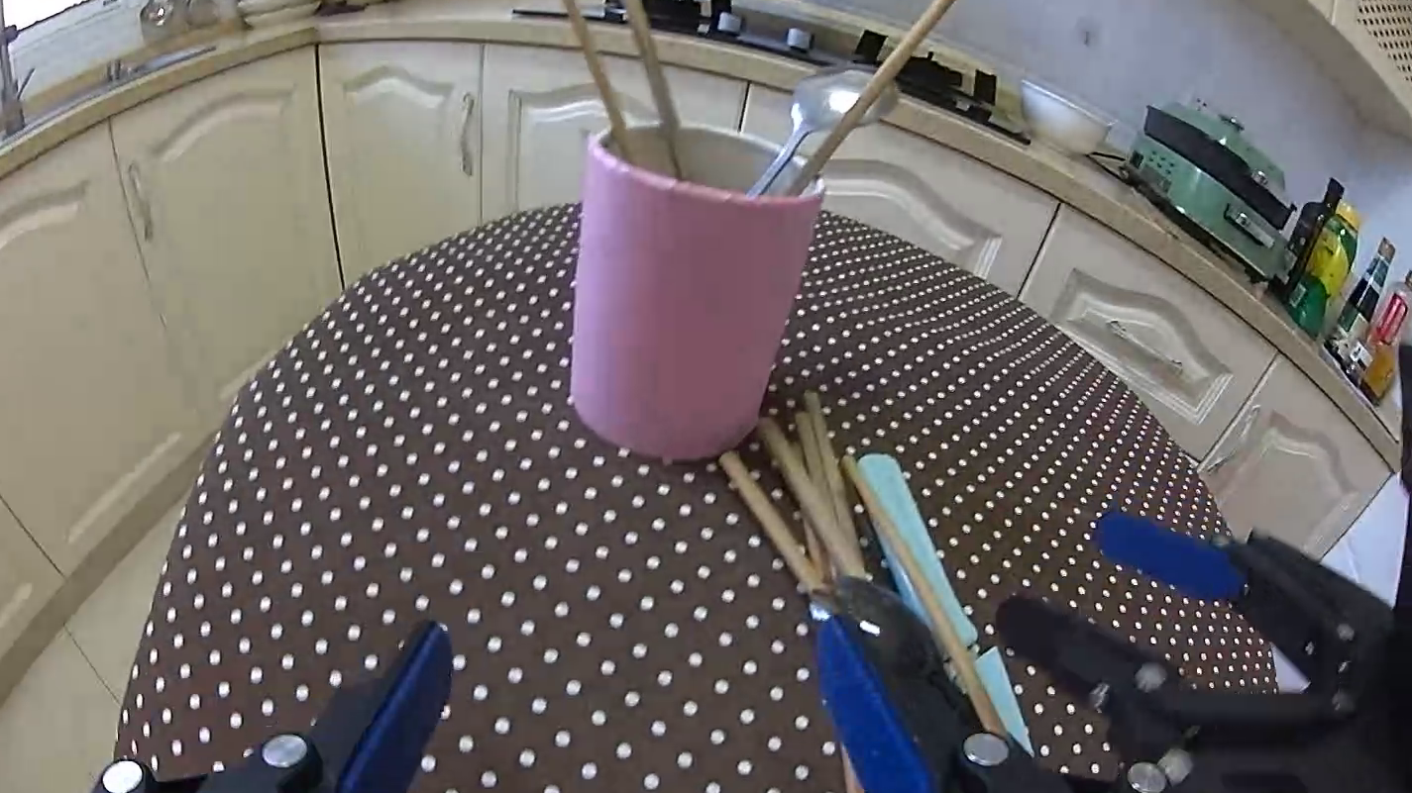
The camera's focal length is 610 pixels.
Of the cup seen at <689, 273> and the white bowl seen at <1052, 117>, the one farther from the camera is the white bowl.
The cup seen at <689, 273> has a width of 7.6 centimetres.
